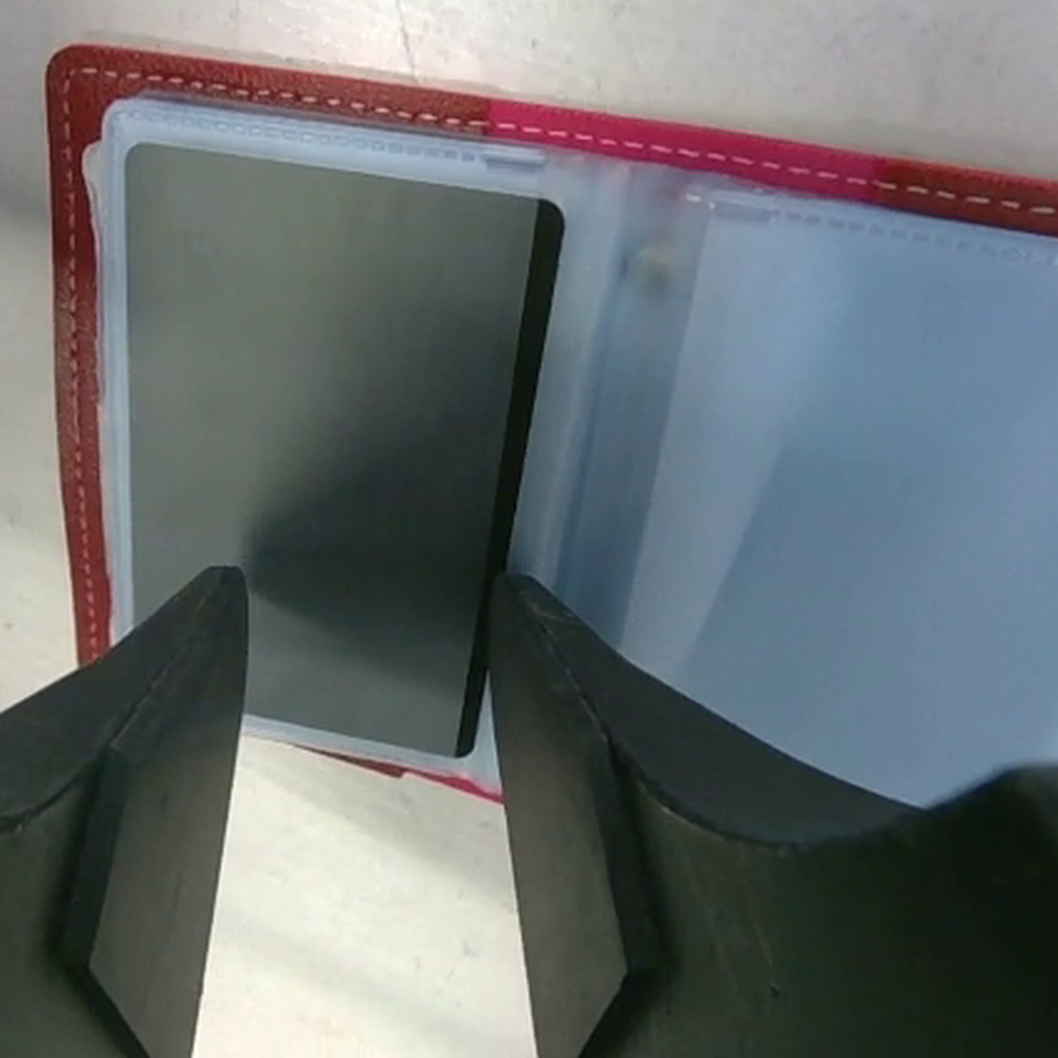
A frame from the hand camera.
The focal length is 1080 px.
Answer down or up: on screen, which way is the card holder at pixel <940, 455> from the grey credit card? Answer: down
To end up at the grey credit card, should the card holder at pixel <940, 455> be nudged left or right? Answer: left
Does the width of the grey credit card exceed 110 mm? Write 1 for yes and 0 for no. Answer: 0
